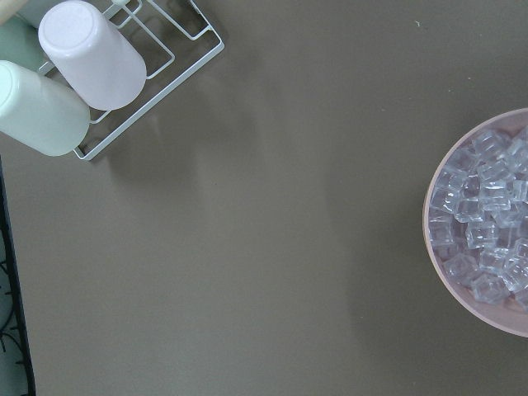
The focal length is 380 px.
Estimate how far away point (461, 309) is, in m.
0.42
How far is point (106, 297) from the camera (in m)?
0.48
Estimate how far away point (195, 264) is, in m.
0.47
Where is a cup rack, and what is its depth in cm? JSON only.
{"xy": [138, 110], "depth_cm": 47.0}
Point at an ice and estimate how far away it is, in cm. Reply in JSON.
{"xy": [488, 288], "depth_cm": 37.2}
